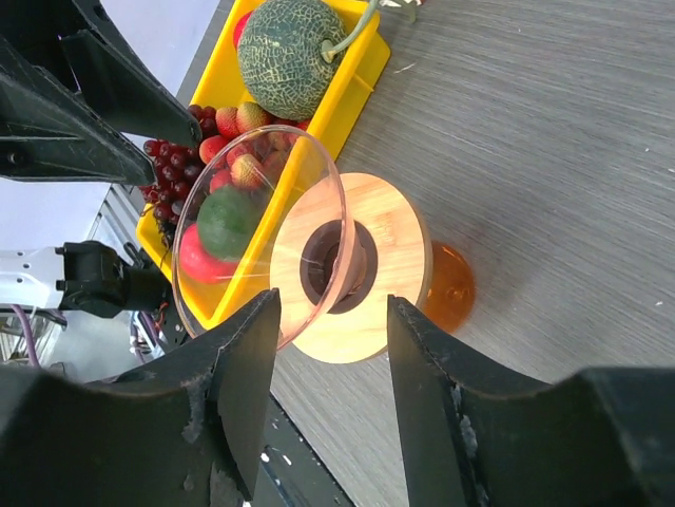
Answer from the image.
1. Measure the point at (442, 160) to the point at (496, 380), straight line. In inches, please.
13.3
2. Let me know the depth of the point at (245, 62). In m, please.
0.400
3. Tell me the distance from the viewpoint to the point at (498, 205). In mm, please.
346
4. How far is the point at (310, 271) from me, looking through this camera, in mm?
272
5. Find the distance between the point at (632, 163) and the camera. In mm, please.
293
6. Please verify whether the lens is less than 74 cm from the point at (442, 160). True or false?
True.
